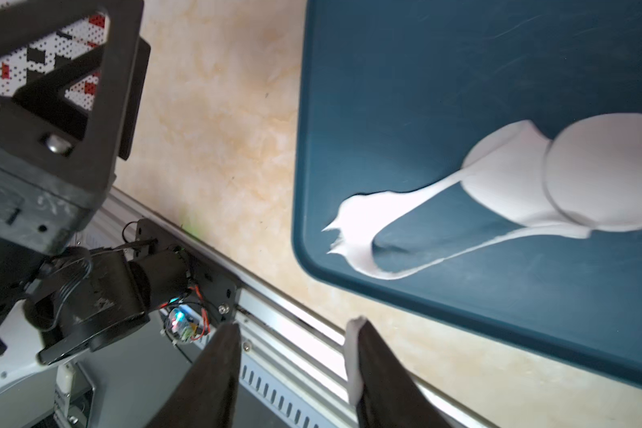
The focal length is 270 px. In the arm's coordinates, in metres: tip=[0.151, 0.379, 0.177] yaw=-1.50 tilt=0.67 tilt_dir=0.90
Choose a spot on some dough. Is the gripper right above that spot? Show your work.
Dough: at (362, 219)
Spot straight below the gripper: (387, 246)
Error right in the image ≈ -0.021 m
Error up in the image ≈ 0.021 m
Image right, in the arm's axes = (cos(yaw), sin(yaw)) = (cos(-1.50), sin(-1.50)) = (0.071, -0.997)
Image up, in the arm's axes = (-sin(yaw), cos(yaw)) = (0.997, 0.071)
Move = error right × image right + error up × image up = -0.021 × (0.071, -0.997) + 0.021 × (0.997, 0.071) = (0.019, 0.022) m
Target = tip + move = (0.151, 0.379) + (0.019, 0.022) = (0.170, 0.401) m
Distance to move = √(0.019² + 0.022²) = 0.029 m
Lined up (within 0.02 m)? 0.029 ≥ 0.02, so no
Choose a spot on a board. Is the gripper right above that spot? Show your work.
Board: at (446, 34)
Spot straight below the gripper: (387, 246)
Error right in the image ≈ 0.041 m
Error up in the image ≈ 0.155 m
Image right, in the arm's axes = (cos(yaw), sin(yaw)) = (cos(-1.50), sin(-1.50)) = (0.071, -0.997)
Image up, in the arm's axes = (-sin(yaw), cos(yaw)) = (0.997, 0.071)
Move = error right × image right + error up × image up = 0.041 × (0.071, -0.997) + 0.155 × (0.997, 0.071) = (0.157, -0.030) m
Target = tip + move = (0.151, 0.379) + (0.157, -0.030) = (0.308, 0.349) m
Distance to move = √(0.157² + (-0.030)²) = 0.160 m
Lined up (within 0.02 m)? 0.160 ≥ 0.02, so no
